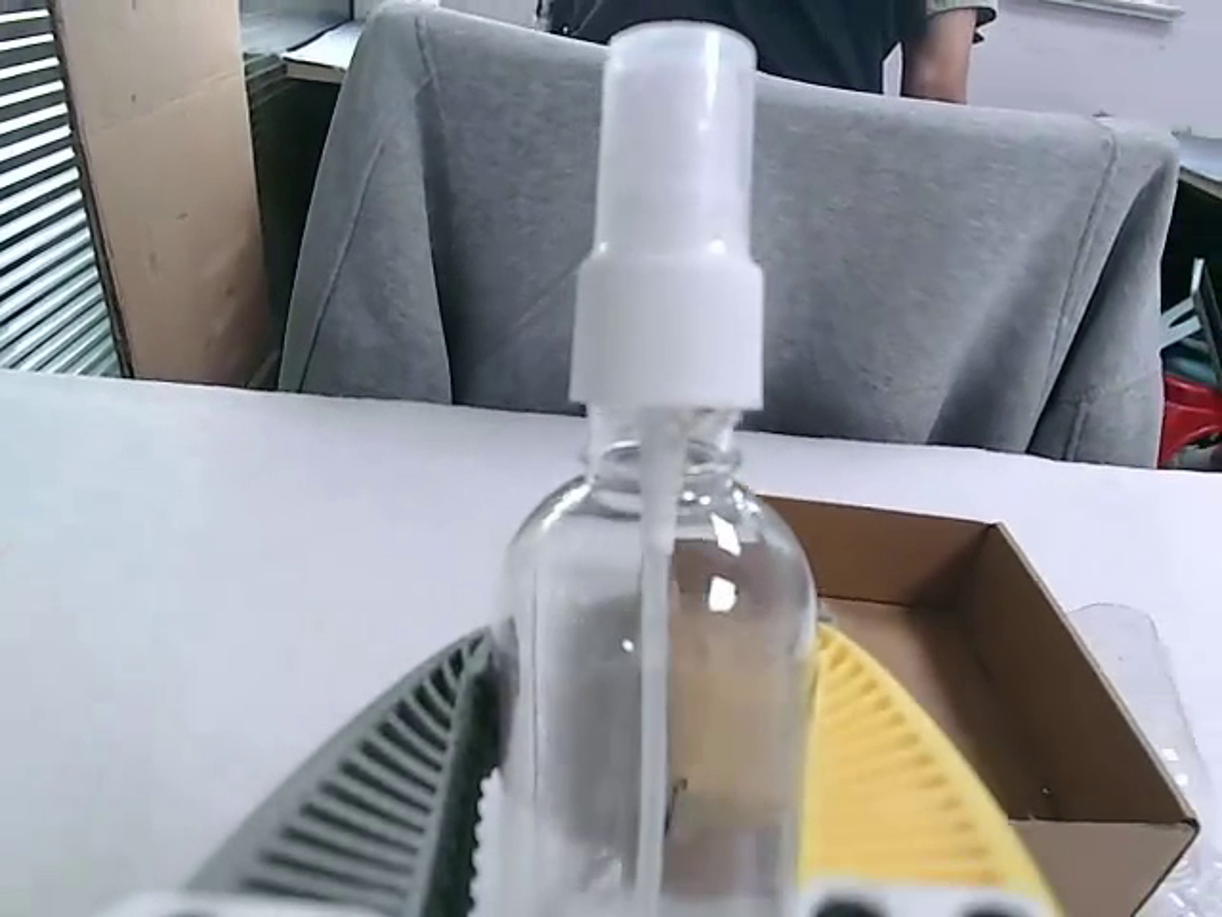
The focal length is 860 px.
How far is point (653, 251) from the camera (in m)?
0.094
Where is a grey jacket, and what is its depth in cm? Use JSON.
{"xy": [957, 256], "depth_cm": 50.1}
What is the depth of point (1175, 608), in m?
0.410
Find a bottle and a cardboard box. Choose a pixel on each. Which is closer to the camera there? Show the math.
Bottle: at (655, 629), depth ≈ 9.4 cm
Cardboard box: at (940, 597), depth ≈ 39.7 cm
Depths: 9.4 < 39.7
Closer to the camera: bottle
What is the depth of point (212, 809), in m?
0.267
